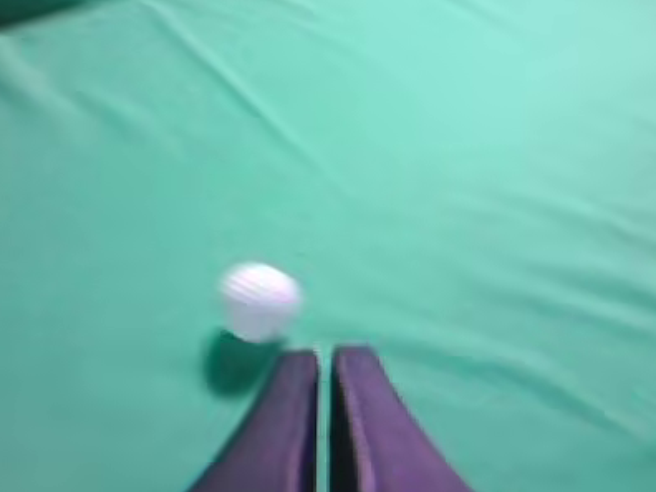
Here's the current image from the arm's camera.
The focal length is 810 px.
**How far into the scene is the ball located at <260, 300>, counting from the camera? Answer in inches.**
15.9 inches

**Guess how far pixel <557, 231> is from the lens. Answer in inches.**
19.2 inches

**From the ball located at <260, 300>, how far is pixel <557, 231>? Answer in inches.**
7.6 inches

